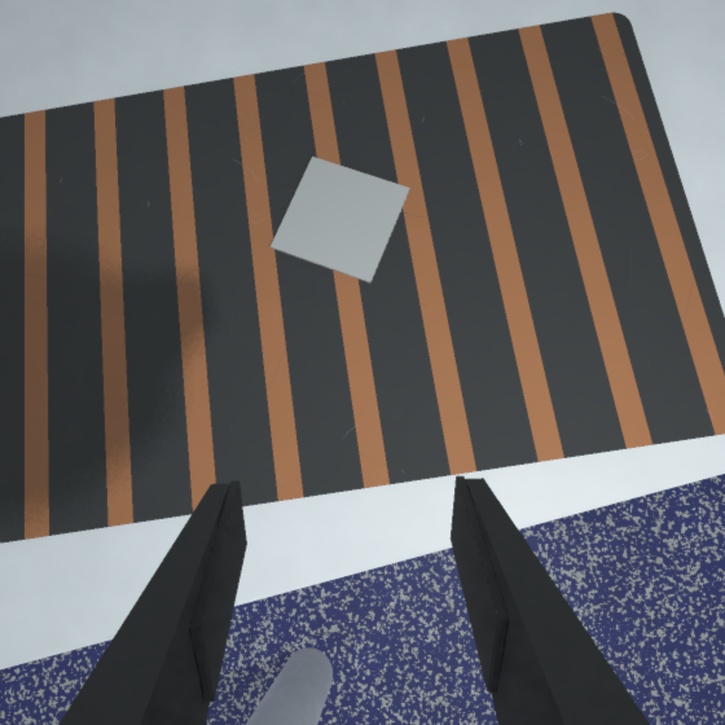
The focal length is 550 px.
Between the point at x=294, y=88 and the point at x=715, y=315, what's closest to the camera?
The point at x=715, y=315.

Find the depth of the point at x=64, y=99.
15.5 inches.

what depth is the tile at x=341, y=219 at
14.0 inches.

